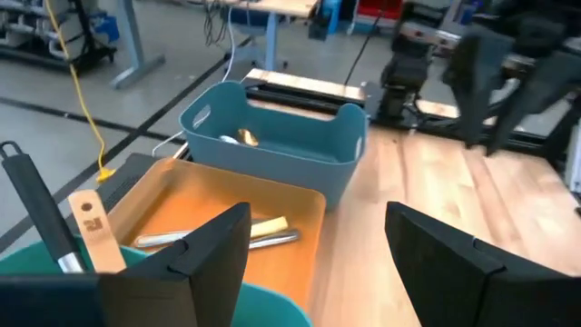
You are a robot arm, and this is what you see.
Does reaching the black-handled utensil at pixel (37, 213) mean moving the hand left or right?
Left.
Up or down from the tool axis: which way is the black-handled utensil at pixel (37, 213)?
Down.
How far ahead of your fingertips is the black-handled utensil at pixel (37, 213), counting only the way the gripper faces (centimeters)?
Roughly 12.6 centimeters.
